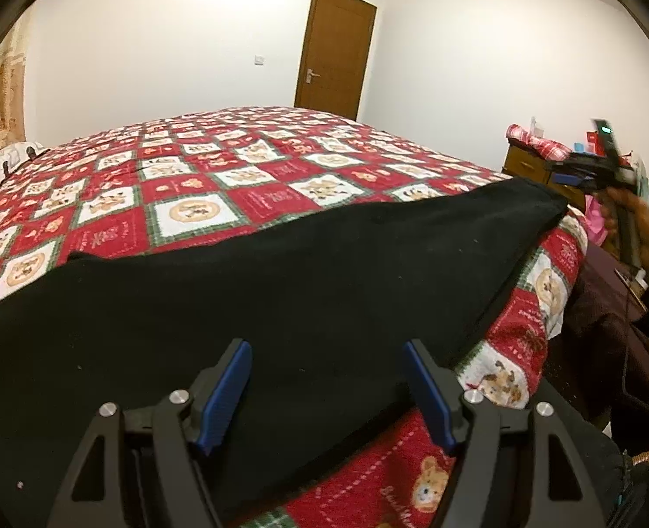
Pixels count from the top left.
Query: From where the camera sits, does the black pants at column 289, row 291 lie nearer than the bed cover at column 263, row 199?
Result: yes
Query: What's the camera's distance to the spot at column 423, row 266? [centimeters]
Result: 19.5cm
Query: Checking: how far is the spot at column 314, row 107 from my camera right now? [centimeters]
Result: 253.7cm
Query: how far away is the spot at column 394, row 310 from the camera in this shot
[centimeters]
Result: 15.9cm
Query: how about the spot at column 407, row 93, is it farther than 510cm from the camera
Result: no
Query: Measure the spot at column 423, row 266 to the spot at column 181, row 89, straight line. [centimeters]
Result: 243.0cm
